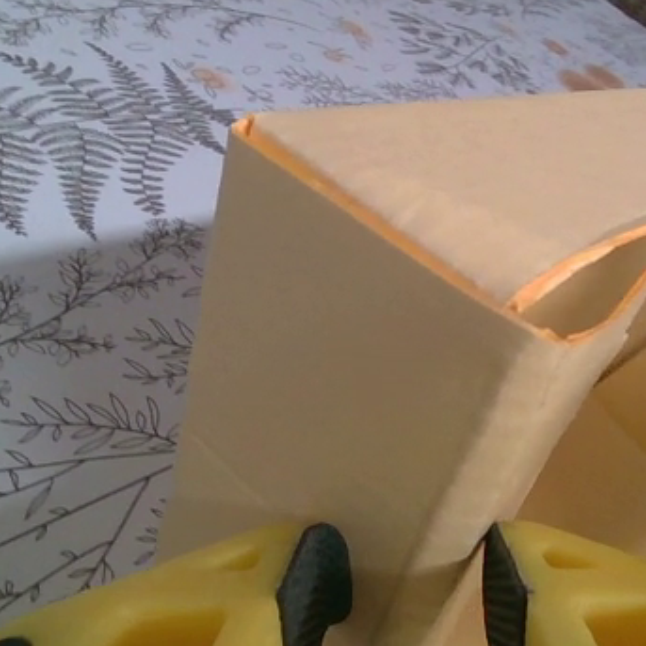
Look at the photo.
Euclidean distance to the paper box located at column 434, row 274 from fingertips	1.7in
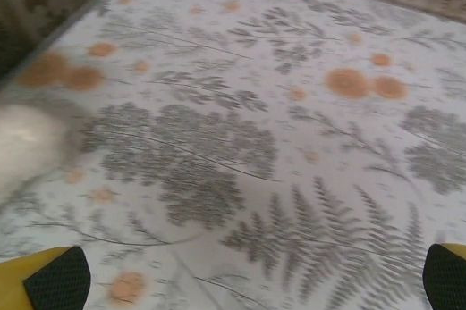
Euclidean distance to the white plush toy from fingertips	7.0in
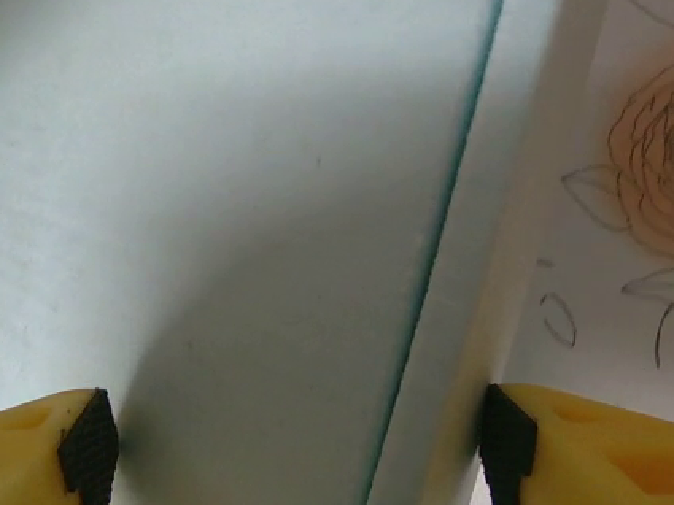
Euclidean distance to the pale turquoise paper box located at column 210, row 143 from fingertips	1.7in
